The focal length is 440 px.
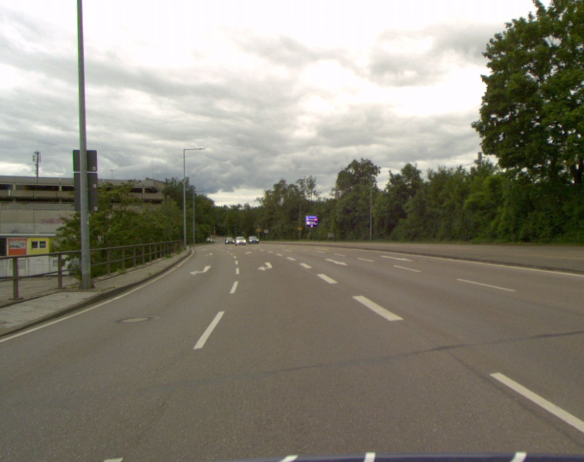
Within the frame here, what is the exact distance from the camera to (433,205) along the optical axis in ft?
141

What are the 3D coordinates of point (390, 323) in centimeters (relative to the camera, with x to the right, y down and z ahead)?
(178, 162, 760)

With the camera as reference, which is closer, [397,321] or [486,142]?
[397,321]

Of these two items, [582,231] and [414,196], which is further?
[414,196]

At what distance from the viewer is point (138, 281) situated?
17.4m

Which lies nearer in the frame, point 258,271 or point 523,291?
point 523,291

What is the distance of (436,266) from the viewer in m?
17.6

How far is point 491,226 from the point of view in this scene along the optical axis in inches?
1348

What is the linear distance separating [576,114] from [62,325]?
2296 cm

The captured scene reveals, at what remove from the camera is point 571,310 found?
748 centimetres

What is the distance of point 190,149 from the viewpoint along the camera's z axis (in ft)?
170

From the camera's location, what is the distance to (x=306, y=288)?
13.3 m

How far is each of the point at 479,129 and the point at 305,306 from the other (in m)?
22.4

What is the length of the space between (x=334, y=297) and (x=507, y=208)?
26.1m

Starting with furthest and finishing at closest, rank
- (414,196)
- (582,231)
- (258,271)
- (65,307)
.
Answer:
1. (414,196)
2. (582,231)
3. (258,271)
4. (65,307)

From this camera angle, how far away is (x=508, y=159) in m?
25.9

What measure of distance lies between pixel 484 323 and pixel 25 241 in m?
75.1

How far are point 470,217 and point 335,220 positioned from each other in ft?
129

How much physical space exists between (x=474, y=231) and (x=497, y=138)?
41.7ft

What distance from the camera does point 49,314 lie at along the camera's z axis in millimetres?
10851

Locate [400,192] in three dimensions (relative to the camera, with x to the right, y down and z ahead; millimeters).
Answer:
(13727, -4764, 53768)

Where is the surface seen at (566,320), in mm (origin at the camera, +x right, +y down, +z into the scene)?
(4637, 1521, 6787)

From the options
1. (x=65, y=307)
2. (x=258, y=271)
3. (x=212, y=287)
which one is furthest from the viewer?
(x=258, y=271)
